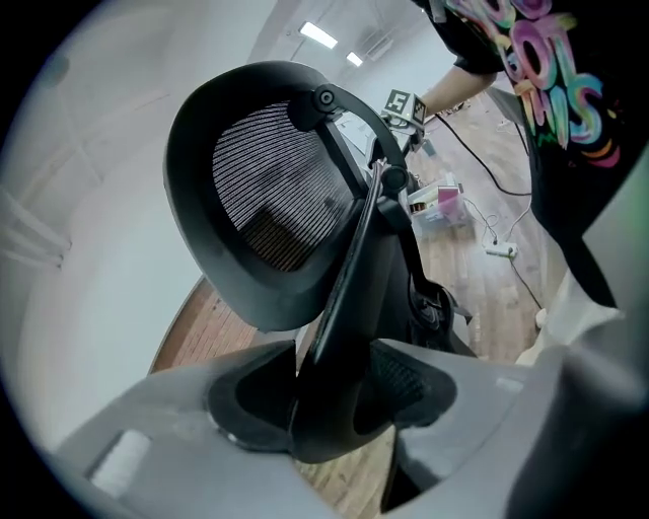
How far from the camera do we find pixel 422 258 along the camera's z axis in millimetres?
1233
